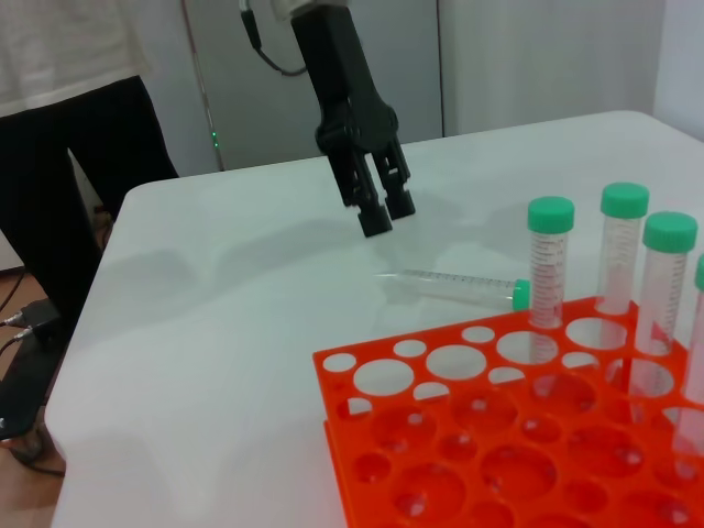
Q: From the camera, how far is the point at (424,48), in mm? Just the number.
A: 1503
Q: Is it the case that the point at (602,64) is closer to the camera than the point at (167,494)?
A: no
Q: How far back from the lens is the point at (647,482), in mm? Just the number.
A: 257
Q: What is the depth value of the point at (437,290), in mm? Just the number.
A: 495
